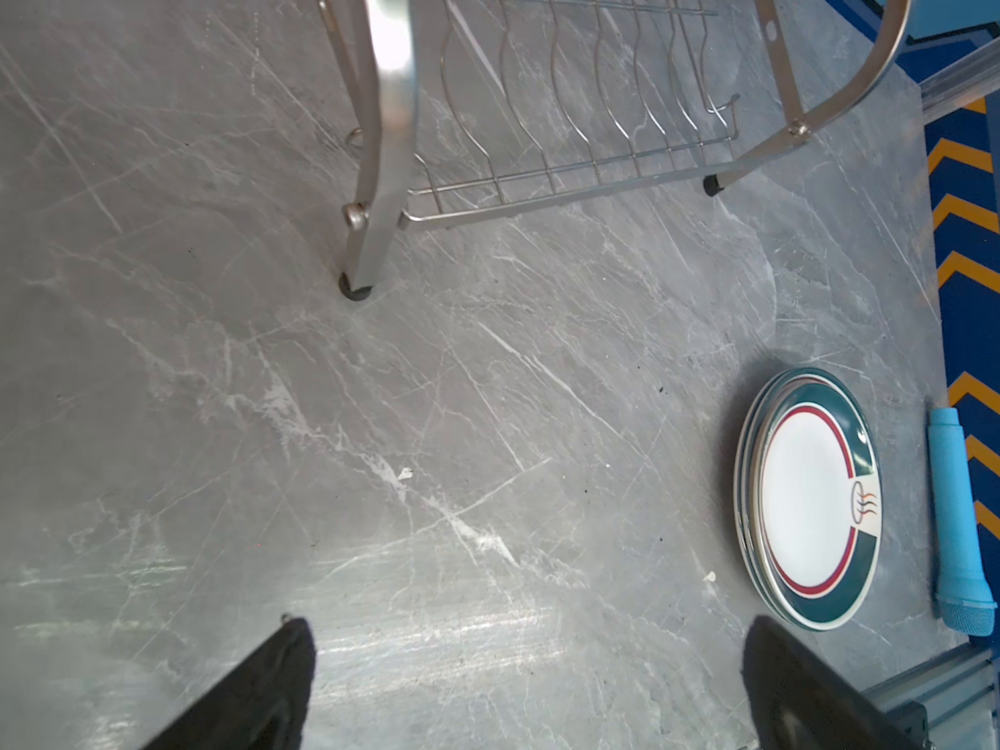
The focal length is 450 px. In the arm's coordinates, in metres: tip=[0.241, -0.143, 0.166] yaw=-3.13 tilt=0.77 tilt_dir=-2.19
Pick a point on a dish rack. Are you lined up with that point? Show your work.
Dish rack: pixel (568, 94)
Where the gripper would land if it went straight down: (378, 535)
Offset right in the image ~ 0.118 m
Offset up in the image ~ 0.273 m
Image right, in the arm's axes = (cos(yaw), sin(yaw)) = (cos(-3.13), sin(-3.13)) = (-1.000, -0.012)
Image up, in the arm's axes = (-sin(yaw), cos(yaw)) = (0.012, -1.000)
Move = offset right * image right + offset up * image up = 0.118 * (-1.000, -0.012) + 0.273 * (0.012, -1.000) = (-0.115, -0.274) m
Target = tip + move = (0.241, -0.143) + (-0.115, -0.274) = (0.126, -0.417) m
Length of the move = sqrt((-0.115)**2 + (-0.274)**2) = 0.297 m
Lined up (within 0.02 m)? 0.297 >= 0.02, so no
